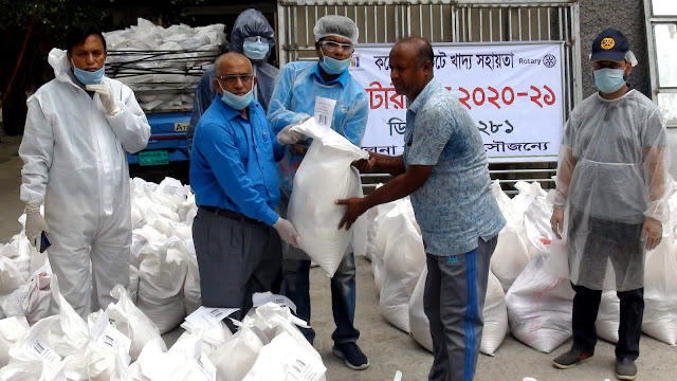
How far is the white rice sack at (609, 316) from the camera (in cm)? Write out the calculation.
Edge pixels: (611, 290), (608, 341)
Real span ≈ 27.3 cm
Span in pixels = √((611 - 608)² + (341 - 290)²) = 51 px
Focal length ≈ 770 px
Distance from the camera = focal length · real span / span in pixels = 770 · 27.3 / 51 = 412.2 cm
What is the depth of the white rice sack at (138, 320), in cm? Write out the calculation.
Edge pixels: (116, 286), (165, 350)
Real span ≈ 34.7 cm
Span in pixels = √((165 - 116)² + (350 - 286)²) = 81 px
Distance from the camera = focal length · real span / span in pixels = 770 · 34.7 / 81 = 329.9 cm
